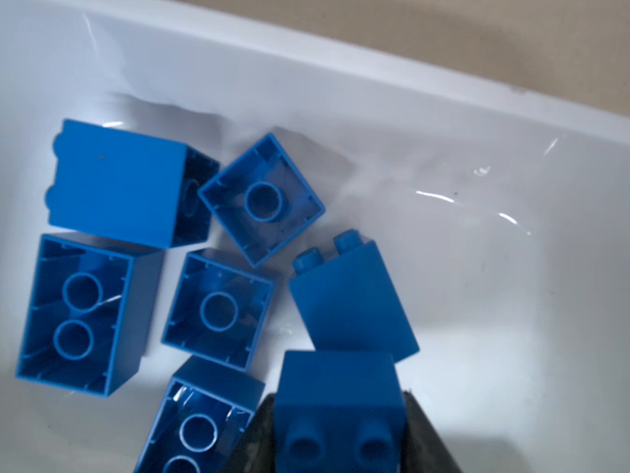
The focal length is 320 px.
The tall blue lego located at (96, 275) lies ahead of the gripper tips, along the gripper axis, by 1.2 inches.
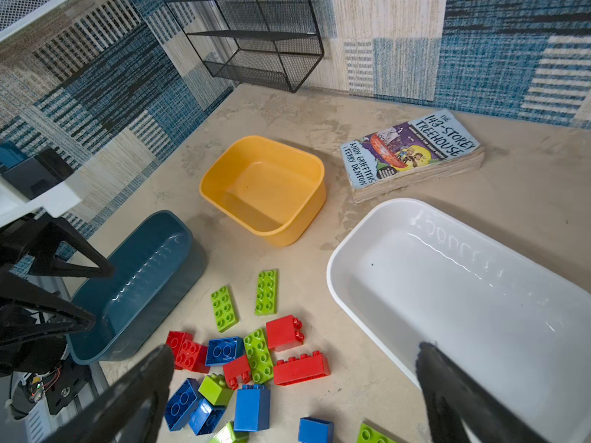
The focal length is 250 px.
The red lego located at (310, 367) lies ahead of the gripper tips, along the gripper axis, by 5.4 inches.
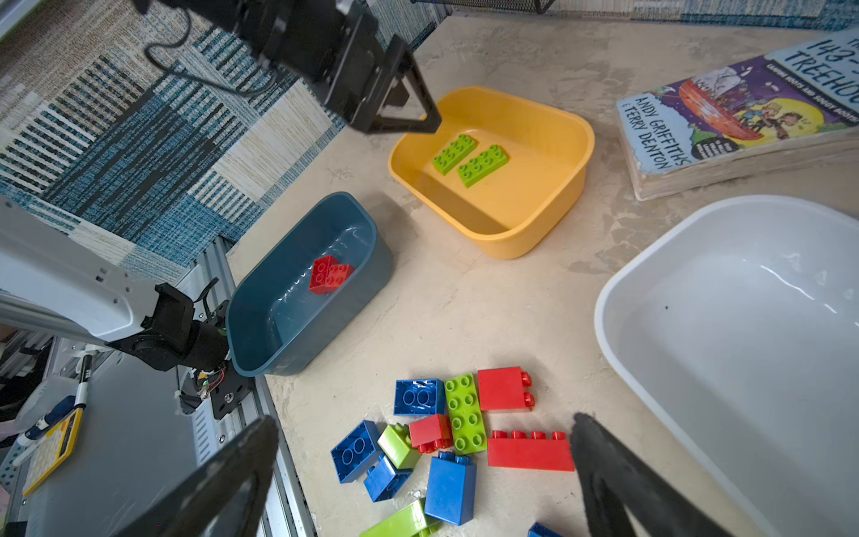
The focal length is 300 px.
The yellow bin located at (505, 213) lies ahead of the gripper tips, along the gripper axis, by 12.2 inches.
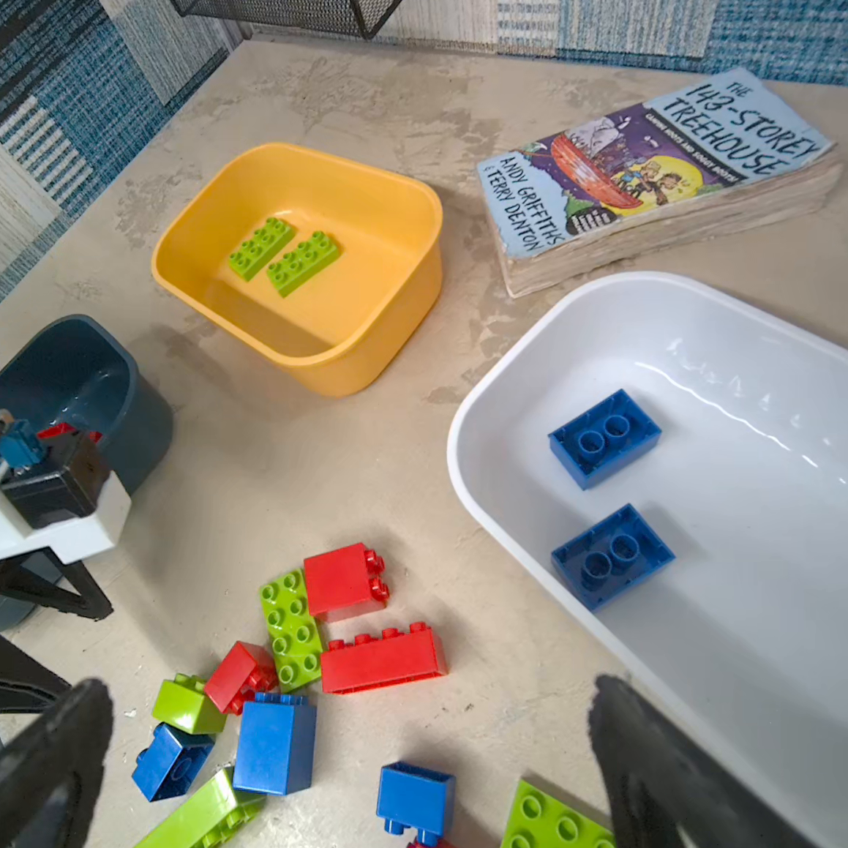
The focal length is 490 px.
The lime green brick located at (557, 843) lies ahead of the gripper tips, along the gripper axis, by 2.5 inches.
